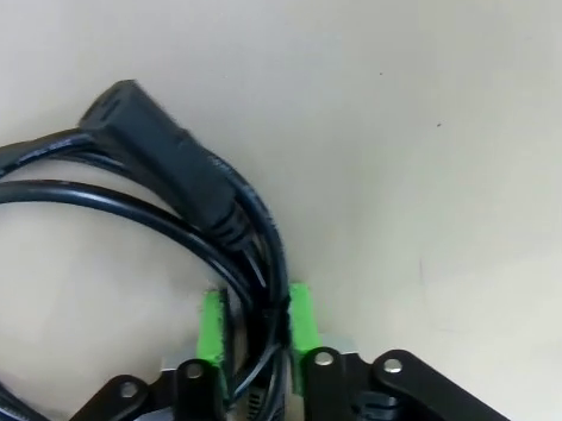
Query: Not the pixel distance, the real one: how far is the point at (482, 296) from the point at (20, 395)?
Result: Approx. 21.5 cm.
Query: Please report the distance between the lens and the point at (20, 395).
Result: Approx. 16.5 cm.
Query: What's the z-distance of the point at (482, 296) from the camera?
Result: Approx. 17.0 cm.
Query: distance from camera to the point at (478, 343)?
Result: Approx. 18.1 cm.
